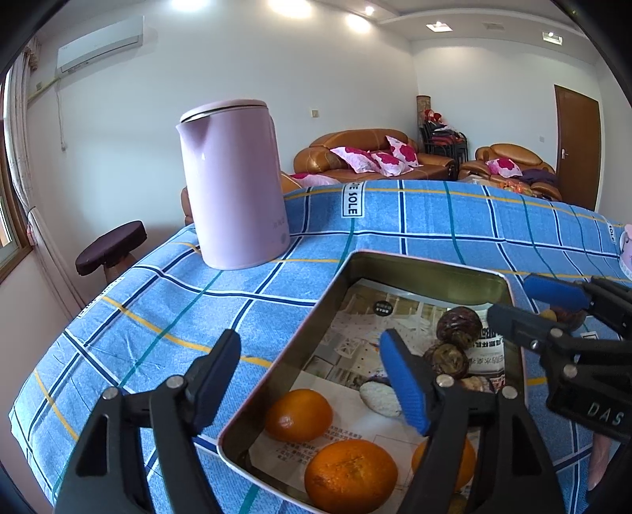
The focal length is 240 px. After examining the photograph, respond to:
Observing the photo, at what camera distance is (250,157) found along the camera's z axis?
0.26 meters

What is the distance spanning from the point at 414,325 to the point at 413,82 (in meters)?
4.69

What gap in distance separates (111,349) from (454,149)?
4067mm

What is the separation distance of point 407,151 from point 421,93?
6.449 ft

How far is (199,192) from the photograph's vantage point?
0.27 metres

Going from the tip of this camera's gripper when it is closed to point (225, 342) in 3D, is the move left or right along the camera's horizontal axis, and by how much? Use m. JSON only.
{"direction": "left", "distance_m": 0.036}

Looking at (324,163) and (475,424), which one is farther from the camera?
(324,163)

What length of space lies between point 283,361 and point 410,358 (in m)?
0.08

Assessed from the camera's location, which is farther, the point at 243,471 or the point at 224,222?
the point at 224,222

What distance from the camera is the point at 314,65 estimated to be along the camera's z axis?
199.8 cm

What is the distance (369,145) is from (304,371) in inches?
113.45

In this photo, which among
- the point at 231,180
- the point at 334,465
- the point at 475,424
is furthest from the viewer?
the point at 231,180

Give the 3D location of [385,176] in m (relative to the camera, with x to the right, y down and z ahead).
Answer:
(0.674, -0.837, 1.956)

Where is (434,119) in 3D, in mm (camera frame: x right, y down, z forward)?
(2004, -2425, 2933)

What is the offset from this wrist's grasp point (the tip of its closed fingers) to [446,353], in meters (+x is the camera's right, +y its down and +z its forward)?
(0.093, 0.021, 0.008)

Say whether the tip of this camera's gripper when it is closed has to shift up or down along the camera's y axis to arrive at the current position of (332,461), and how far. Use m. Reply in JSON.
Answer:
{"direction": "down", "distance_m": 0.055}

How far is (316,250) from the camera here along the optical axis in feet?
1.08

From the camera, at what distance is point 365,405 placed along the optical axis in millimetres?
142

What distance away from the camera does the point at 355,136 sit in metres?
2.42

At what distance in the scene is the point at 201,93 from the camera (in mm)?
1515

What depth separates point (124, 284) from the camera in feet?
0.86

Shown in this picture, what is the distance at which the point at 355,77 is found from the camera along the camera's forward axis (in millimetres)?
2357

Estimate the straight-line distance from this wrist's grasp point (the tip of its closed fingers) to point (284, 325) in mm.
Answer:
90

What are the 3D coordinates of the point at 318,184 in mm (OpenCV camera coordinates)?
(56, -497, 1329)

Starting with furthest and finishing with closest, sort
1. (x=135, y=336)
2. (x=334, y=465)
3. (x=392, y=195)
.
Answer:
(x=392, y=195), (x=135, y=336), (x=334, y=465)

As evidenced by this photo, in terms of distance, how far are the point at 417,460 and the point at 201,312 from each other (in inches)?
9.62

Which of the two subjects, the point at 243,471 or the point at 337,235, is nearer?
the point at 243,471
